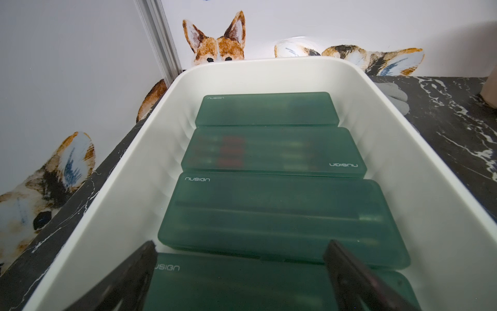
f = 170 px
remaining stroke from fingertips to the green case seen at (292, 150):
11.3 cm.
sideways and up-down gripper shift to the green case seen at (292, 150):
5.6 cm right, 0.1 cm up.
